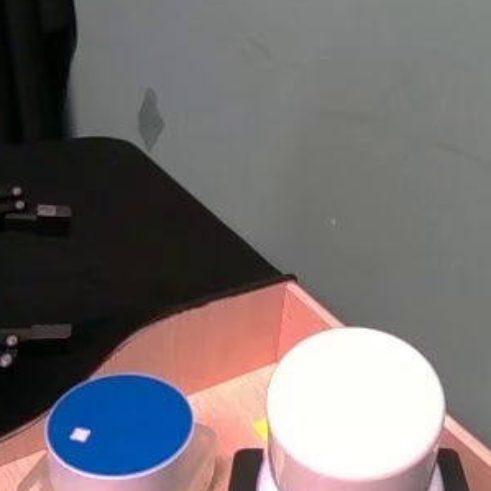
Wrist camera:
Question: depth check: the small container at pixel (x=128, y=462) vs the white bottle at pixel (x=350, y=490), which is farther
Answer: The small container.

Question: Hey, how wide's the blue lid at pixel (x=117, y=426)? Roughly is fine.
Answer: 52mm.

